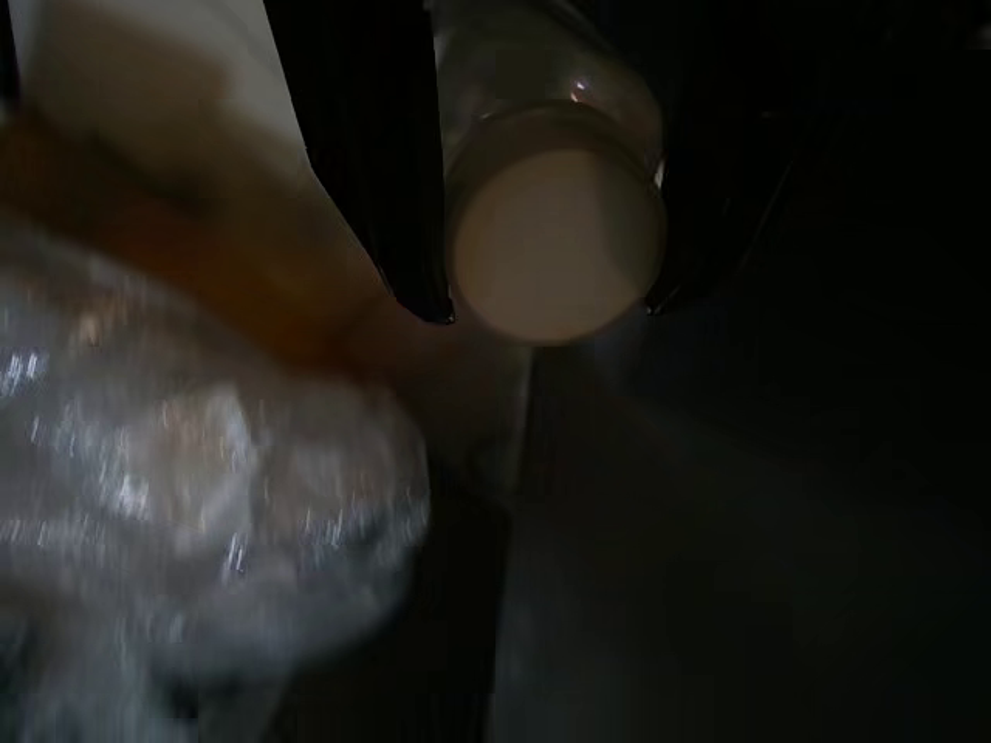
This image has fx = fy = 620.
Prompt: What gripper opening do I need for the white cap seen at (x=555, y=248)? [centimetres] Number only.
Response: 3.1

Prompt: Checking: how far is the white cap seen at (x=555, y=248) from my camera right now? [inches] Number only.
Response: 3.5

